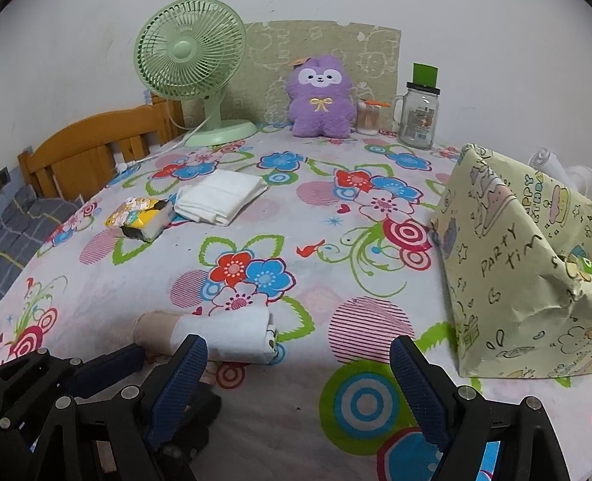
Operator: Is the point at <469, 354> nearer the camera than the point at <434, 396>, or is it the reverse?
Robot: The point at <434, 396>.
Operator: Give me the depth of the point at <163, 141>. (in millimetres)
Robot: 638 mm.
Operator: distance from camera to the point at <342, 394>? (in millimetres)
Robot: 124 mm.
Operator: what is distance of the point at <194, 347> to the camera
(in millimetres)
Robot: 98 mm.
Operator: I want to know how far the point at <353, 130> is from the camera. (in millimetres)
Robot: 580 mm.
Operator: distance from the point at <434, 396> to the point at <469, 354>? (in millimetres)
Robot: 76 mm.
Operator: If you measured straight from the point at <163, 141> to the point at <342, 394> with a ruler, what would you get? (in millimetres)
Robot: 750 mm.
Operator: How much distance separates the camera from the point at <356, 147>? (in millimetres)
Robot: 461 mm.
